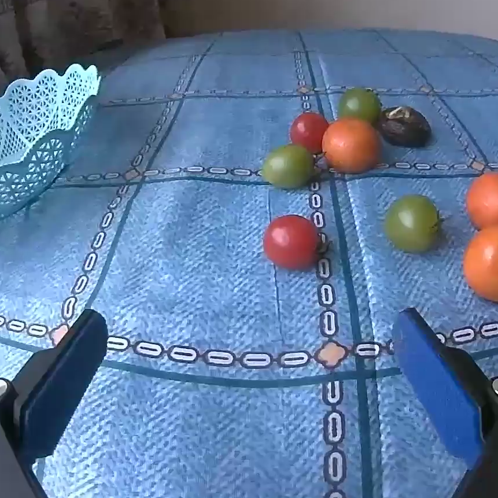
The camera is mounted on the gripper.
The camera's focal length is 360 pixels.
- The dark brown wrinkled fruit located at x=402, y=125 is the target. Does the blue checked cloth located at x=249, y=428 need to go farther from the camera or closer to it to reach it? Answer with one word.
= farther
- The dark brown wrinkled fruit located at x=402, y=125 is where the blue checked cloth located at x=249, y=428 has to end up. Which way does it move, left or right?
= right
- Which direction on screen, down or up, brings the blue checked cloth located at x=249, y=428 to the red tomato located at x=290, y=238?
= up
